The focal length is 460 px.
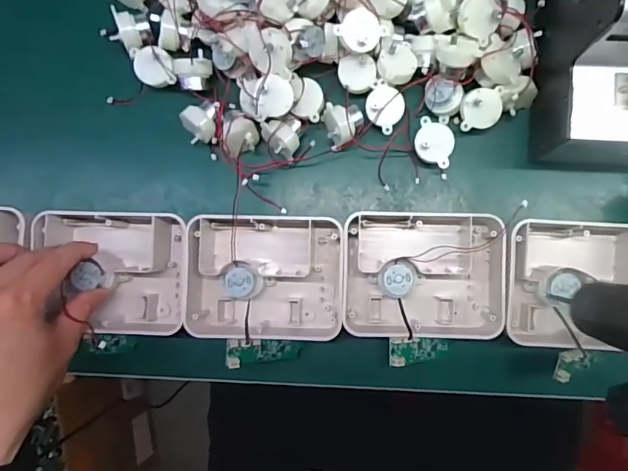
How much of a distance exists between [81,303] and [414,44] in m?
0.34

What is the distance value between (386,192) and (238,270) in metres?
0.14

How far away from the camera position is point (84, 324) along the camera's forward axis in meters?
0.37

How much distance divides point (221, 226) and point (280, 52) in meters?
0.15

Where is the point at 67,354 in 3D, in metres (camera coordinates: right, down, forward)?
(-0.172, 0.084, 0.340)

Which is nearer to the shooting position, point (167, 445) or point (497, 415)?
point (497, 415)

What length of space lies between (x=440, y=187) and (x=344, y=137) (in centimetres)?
9.5

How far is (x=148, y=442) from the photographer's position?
1.08m

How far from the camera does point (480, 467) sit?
454 millimetres

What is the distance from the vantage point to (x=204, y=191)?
0.43 m

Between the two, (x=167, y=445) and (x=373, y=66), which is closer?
(x=373, y=66)

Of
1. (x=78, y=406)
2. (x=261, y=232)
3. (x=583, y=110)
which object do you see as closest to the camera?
(x=583, y=110)

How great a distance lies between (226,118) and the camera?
1.313 feet

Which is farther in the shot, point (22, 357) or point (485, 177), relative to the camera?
point (485, 177)

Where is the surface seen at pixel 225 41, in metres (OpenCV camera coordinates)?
(-0.068, -0.151, 0.368)

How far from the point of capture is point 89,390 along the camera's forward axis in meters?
0.93

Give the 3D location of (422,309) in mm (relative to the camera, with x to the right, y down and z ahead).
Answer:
(94, 63, 393)

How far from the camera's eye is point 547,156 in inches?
13.87

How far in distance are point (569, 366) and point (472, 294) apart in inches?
3.68

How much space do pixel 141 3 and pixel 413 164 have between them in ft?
0.93

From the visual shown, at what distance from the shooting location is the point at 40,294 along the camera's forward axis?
333 mm

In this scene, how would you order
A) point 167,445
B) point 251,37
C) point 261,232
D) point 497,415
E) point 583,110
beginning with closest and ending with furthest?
point 583,110 < point 251,37 < point 261,232 < point 497,415 < point 167,445

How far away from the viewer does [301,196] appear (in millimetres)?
419
